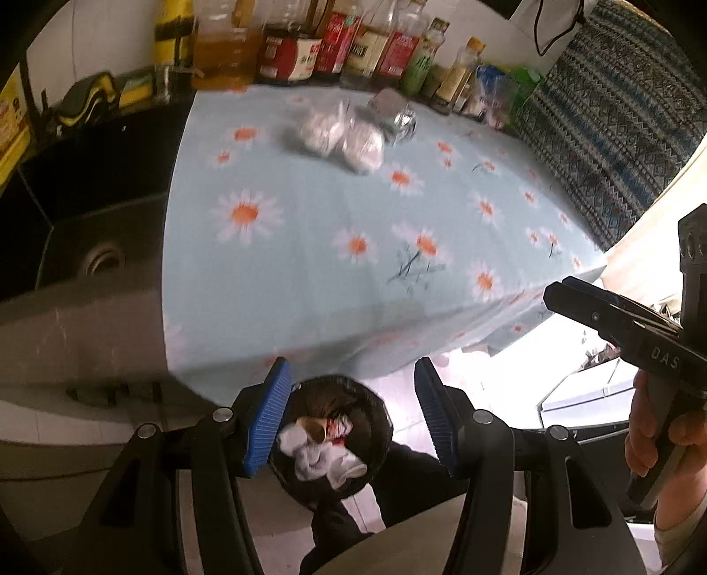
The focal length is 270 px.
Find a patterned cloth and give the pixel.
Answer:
(610, 133)

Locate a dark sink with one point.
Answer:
[89,230]

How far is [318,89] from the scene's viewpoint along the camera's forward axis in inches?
14.58

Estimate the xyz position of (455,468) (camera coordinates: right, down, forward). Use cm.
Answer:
(2.8, 4.9, 6.2)

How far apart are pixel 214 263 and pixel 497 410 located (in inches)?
55.90

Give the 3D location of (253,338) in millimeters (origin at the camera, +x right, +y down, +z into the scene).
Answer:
(-69, 29, 176)

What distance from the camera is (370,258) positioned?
23.4 cm

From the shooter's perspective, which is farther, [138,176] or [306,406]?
[306,406]

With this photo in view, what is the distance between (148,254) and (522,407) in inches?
66.09

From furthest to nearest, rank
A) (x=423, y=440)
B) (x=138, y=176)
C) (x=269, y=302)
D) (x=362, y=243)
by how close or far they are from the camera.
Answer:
(x=423, y=440)
(x=138, y=176)
(x=362, y=243)
(x=269, y=302)

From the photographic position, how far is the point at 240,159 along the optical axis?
0.244 m

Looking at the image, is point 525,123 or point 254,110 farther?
point 525,123

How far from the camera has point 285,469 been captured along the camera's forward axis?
0.434 m

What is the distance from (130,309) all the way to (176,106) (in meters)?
0.337

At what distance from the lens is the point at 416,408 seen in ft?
3.554

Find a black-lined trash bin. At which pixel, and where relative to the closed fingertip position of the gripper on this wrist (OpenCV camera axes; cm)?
[380,425], offset (5.1, 22.1, 36.7)

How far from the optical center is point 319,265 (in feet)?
0.708

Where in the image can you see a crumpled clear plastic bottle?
(396, 113)

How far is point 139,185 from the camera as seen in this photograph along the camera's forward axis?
1.164 feet

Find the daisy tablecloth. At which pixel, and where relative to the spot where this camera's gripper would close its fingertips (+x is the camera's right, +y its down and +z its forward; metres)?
(309, 248), offset (-0.037, -0.074, 0.090)

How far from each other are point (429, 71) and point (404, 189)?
0.418 metres

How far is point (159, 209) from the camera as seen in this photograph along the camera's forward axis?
0.391m
